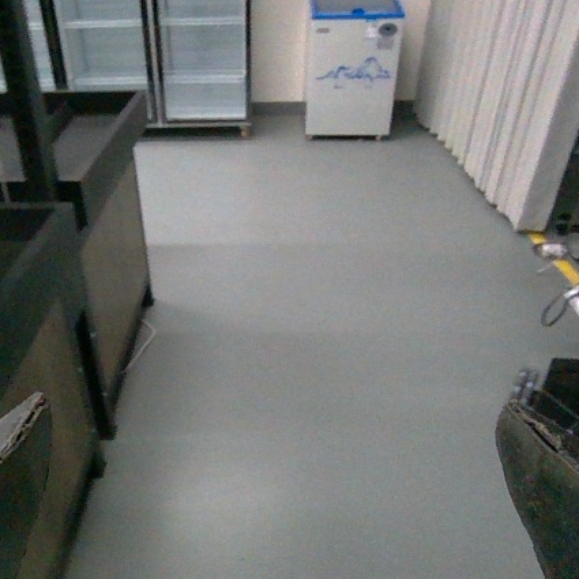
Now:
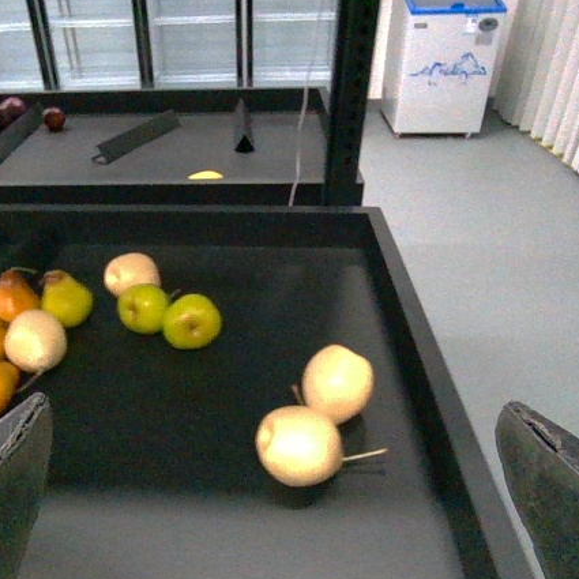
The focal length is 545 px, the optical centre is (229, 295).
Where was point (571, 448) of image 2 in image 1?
on the gripper
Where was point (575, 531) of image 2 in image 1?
on the gripper
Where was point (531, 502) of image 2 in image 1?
on the gripper
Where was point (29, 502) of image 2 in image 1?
on the gripper
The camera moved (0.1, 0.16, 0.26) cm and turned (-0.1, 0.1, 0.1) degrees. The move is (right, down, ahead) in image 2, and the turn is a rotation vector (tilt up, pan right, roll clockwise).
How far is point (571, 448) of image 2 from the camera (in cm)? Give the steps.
Same point in image 1: it moves with the camera, so can't triangulate
Depth by eye ≈ 8.3 cm
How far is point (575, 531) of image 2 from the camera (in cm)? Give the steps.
Same point in image 1: it moves with the camera, so can't triangulate
Depth by eye ≈ 8.0 cm
